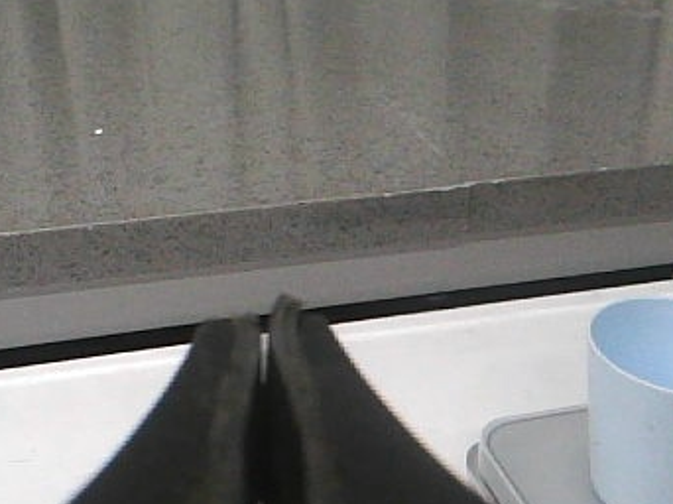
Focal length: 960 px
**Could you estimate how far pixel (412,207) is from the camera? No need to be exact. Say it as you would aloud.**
Six hundred thirty-seven millimetres.

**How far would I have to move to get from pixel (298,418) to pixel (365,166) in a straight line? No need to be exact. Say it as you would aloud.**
Five hundred seventy-one millimetres.

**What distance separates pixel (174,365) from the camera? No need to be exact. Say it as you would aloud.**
Six hundred twenty-two millimetres.

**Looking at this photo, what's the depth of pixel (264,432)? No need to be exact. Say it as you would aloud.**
One hundred fourteen millimetres.

